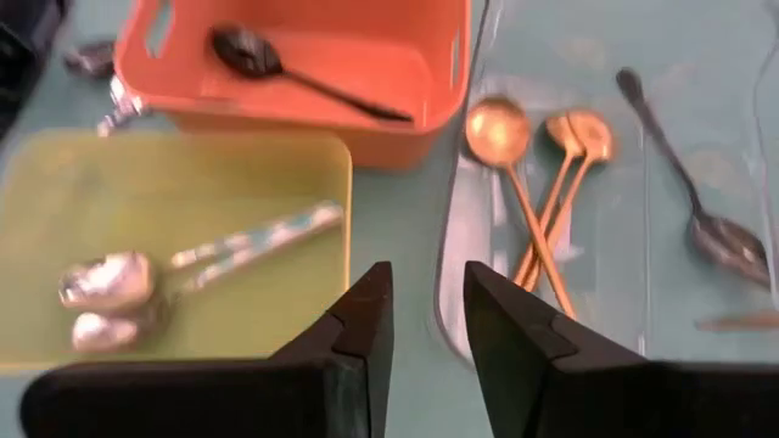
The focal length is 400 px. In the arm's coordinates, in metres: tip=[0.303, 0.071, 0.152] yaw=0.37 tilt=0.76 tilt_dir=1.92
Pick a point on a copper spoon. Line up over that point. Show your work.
Copper spoon: at (590, 133)
Spot straight below the gripper: (397, 341)
Gap right in the picture ≈ 0.146 m
Gap up in the picture ≈ 0.150 m
Picture right, in the arm's axes = (cos(yaw), sin(yaw)) = (cos(0.37), sin(0.37)) = (0.932, 0.362)
Picture up, in the arm's axes = (-sin(yaw), cos(yaw)) = (-0.362, 0.932)
Move = gap right × picture right + gap up × picture up = 0.146 × (0.932, 0.362) + 0.150 × (-0.362, 0.932) = (0.082, 0.193) m
Target = tip + move = (0.303, 0.071) + (0.082, 0.193) = (0.385, 0.264) m
Distance to move = √(0.082² + 0.193²) = 0.210 m
Lined up before the move (within 0.02 m)? 0.210 ≥ 0.02, so no
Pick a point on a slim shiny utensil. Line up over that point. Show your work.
Slim shiny utensil: at (496, 123)
Spot straight below the gripper: (397, 341)
Gap right in the picture ≈ 0.075 m
Gap up in the picture ≈ 0.157 m
Picture right, in the arm's axes = (cos(yaw), sin(yaw)) = (cos(0.37), sin(0.37)) = (0.932, 0.362)
Picture up, in the arm's axes = (-sin(yaw), cos(yaw)) = (-0.362, 0.932)
Move = gap right × picture right + gap up × picture up = 0.075 × (0.932, 0.362) + 0.157 × (-0.362, 0.932) = (0.013, 0.173) m
Target = tip + move = (0.303, 0.071) + (0.013, 0.173) = (0.316, 0.244) m
Distance to move = √(0.013² + 0.173²) = 0.173 m
Lined up before the move (within 0.02 m)? 0.173 ≥ 0.02, so no
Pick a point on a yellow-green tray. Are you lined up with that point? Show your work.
Yellow-green tray: at (150, 192)
Spot straight below the gripper: (397, 341)
Gap right in the picture ≈ -0.167 m
Gap up in the picture ≈ 0.094 m
Picture right, in the arm's axes = (cos(yaw), sin(yaw)) = (cos(0.37), sin(0.37)) = (0.932, 0.362)
Picture up, in the arm's axes = (-sin(yaw), cos(yaw)) = (-0.362, 0.932)
Move = gap right × picture right + gap up × picture up = -0.167 × (0.932, 0.362) + 0.094 × (-0.362, 0.932) = (-0.190, 0.027) m
Target = tip + move = (0.303, 0.071) + (-0.190, 0.027) = (0.113, 0.098) m
Distance to move = √((-0.190)² + 0.027²) = 0.192 m
Lined up (within 0.02 m)? 0.192 ≥ 0.02, so no
